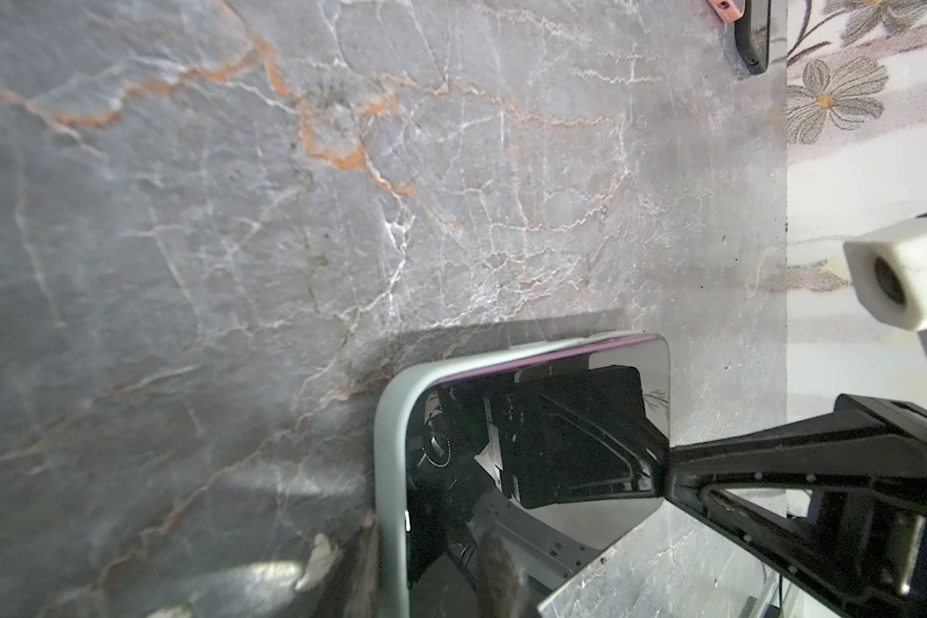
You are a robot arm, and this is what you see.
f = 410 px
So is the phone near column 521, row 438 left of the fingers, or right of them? right
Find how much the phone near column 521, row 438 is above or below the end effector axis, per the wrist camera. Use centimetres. 0.3 centimeters up
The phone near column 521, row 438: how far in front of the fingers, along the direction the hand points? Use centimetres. 3.0 centimeters
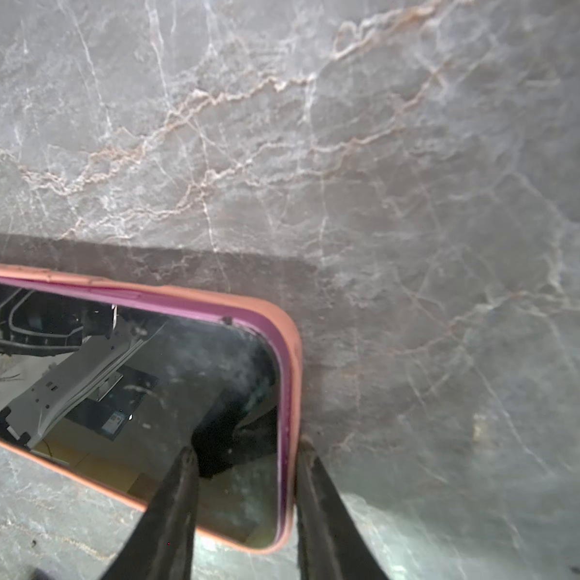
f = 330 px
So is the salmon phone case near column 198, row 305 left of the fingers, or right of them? left
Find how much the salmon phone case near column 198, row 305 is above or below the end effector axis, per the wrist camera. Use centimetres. 3.9 centimeters up
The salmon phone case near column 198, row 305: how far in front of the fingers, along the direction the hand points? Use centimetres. 1.8 centimeters
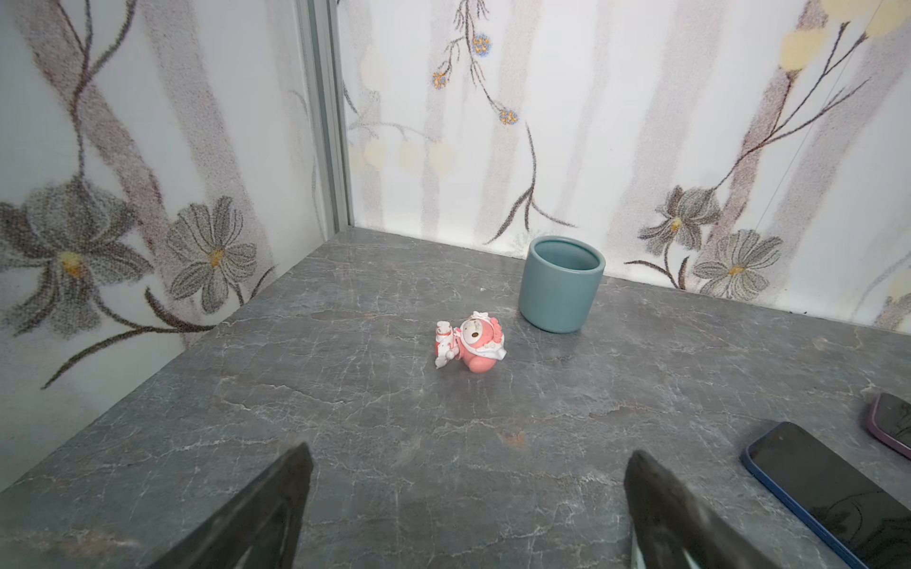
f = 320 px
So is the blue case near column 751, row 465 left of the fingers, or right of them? right
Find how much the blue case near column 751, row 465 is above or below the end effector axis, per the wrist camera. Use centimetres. 12.7 centimeters down
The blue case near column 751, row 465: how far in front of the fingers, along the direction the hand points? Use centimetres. 8.6 centimeters
